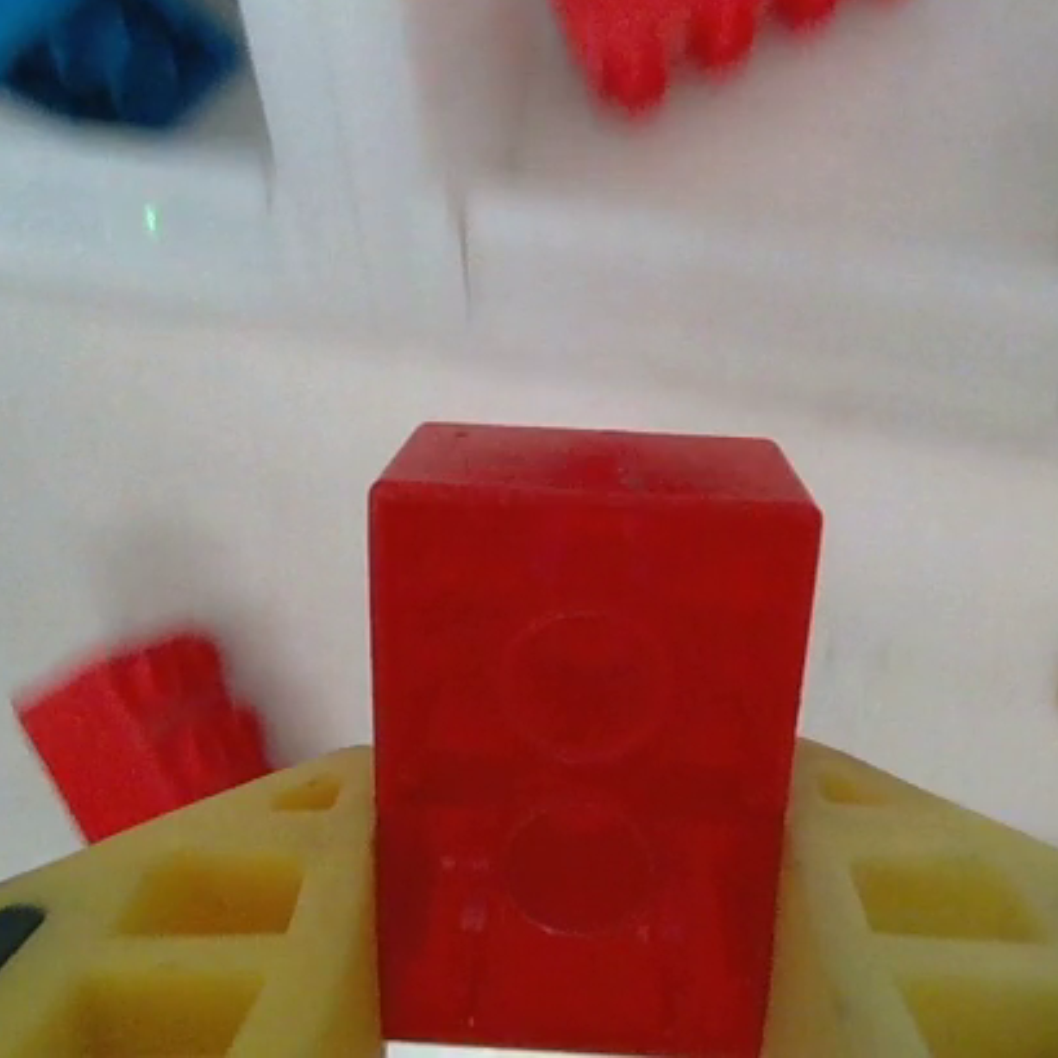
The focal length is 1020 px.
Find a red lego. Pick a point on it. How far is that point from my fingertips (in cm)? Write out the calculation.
Where the fingertips would meet: at (576, 800), depth ≈ 9.4 cm
Red lego: at (593, 598), depth ≈ 7.5 cm
Forward = object depth − fingertip depth = 7.5 − 9.4 = -1.9 cm
Right of the fingertips ≈ 0.1 cm
Down from the fingertips ≈ -2.2 cm
Distance = √(forward² + right² + down²) = √((-1.9)² + 0.1² + (-2.2)²) = 2.9 cm
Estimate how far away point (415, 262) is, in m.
0.152
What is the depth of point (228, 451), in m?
0.200
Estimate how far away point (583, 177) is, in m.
0.189
